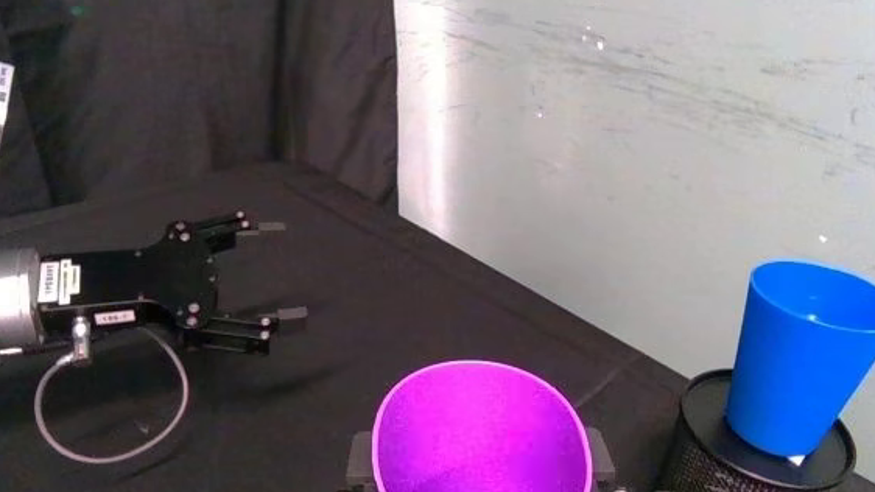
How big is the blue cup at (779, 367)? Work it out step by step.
True size ≈ 9.5 cm
Endpoints: (736, 432), (844, 272)
Size in pixels = √((844 − 736)² + (432 − 272)²) = 193 px
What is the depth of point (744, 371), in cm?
29.6
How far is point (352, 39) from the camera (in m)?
0.89
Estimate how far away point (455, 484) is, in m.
0.17
